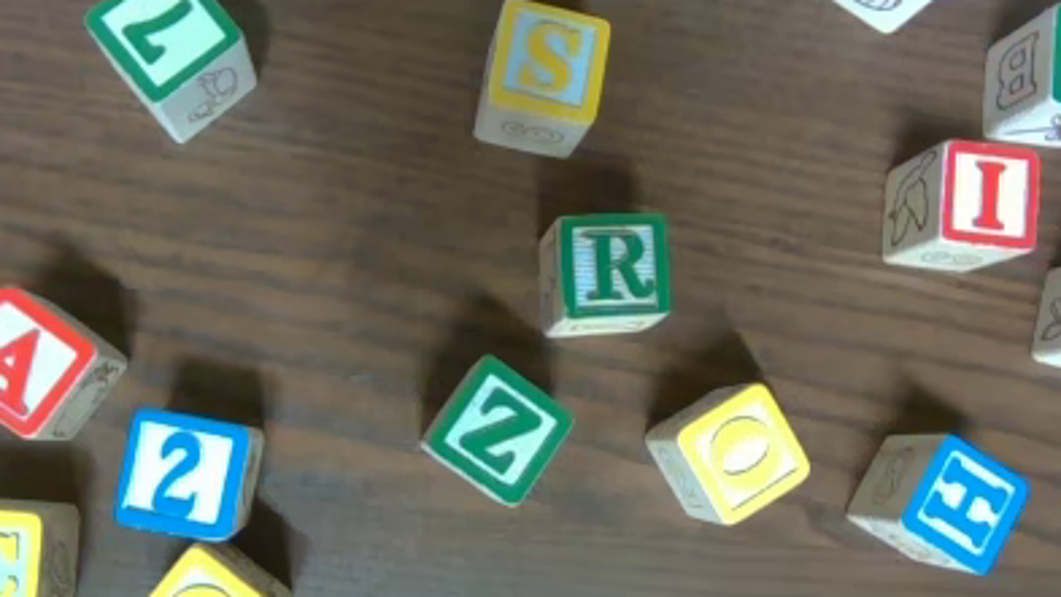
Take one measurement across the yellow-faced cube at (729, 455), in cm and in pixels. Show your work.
True size ≈ 3.3 cm
Endpoints: (699, 404), (761, 509)
Apparent size = √((761 - 699)² + (509 - 404)²) = 122 px
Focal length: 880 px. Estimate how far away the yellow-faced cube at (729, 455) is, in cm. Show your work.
Depth = focal length · true size / apparent size = 880 · 3.3 / 122 = 23.8 cm
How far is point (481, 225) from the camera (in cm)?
26.3
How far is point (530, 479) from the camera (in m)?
0.233
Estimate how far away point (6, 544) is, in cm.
21.7
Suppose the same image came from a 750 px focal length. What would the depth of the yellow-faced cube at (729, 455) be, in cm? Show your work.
Depth = focal length · true size / apparent size = 750 · 3.3 / 122 = 20.3 cm
